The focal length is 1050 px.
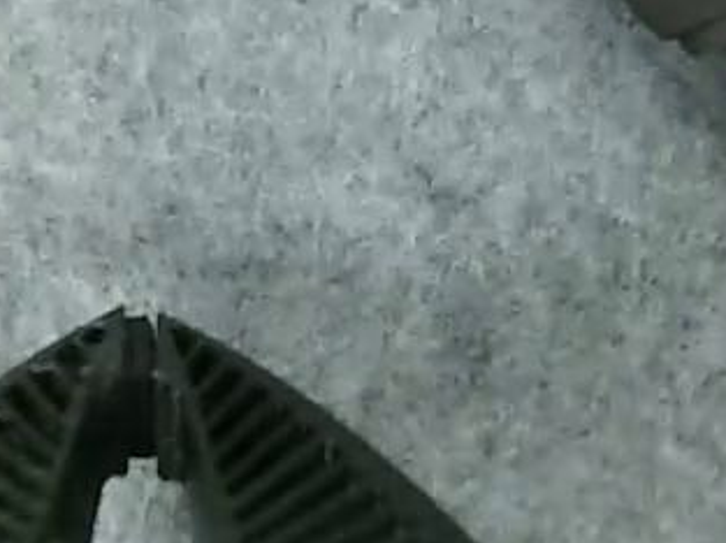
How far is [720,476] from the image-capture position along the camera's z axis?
15.1 cm

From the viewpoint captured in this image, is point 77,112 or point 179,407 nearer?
point 179,407

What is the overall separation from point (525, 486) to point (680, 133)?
0.053 metres

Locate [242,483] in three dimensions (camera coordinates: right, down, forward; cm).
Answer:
(-1.2, 2.1, 10.4)

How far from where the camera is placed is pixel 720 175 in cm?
15.3

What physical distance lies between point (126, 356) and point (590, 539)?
68mm

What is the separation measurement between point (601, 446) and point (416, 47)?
5.9 centimetres

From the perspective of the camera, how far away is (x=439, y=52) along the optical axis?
0.147 metres

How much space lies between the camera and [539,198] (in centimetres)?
14.9

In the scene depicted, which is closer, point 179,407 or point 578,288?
point 179,407

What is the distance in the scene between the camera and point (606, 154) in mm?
150

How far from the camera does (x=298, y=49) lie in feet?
0.471

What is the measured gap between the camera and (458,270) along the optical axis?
0.146 meters

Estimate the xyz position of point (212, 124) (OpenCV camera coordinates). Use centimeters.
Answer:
(-2.0, -2.0, 14.1)

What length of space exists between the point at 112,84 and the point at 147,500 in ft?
0.183

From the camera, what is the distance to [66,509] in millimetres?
100

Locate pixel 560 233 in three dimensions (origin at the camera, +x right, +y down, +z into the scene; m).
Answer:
(0.027, -0.005, 0.149)

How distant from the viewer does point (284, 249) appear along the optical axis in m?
0.142

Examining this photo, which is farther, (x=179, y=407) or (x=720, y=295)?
(x=720, y=295)

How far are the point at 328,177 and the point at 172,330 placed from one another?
0.110 ft

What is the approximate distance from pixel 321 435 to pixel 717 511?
0.219ft
